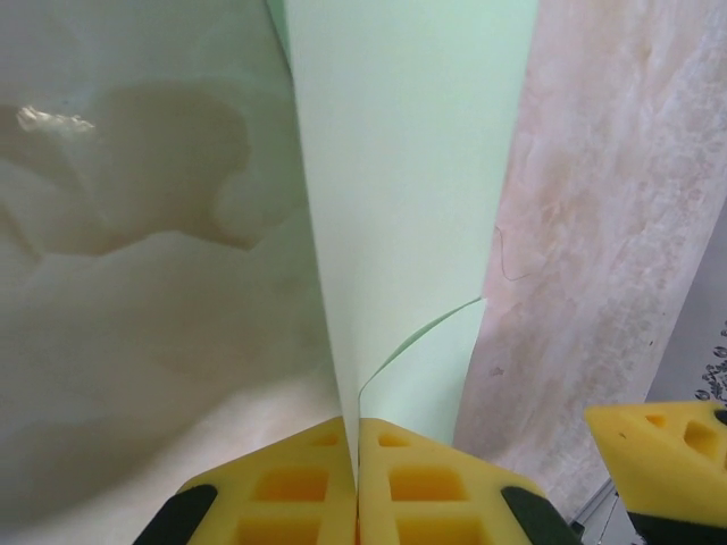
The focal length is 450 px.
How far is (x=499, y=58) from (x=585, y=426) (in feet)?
1.043

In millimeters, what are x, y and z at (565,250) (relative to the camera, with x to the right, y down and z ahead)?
(94, -12, 200)

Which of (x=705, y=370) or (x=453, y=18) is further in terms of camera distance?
(x=705, y=370)

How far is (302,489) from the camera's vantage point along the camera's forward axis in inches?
2.84

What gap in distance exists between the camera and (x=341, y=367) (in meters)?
0.117

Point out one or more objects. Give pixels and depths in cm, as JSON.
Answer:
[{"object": "sheet", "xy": [409, 170], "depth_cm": 11.1}]

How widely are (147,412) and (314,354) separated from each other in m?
0.040

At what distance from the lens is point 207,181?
0.077m

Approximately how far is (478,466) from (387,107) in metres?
0.074

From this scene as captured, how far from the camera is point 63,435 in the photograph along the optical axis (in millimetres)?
74

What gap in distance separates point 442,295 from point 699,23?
0.728 feet

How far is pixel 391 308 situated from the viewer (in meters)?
0.124

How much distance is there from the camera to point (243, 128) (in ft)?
0.258

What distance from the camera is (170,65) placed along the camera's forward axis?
2.65 inches

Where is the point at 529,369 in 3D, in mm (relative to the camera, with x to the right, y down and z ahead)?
(85, 46, 218)

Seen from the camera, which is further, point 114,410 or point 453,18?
point 453,18

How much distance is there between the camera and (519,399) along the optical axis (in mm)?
221

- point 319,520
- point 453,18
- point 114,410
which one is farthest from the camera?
point 453,18
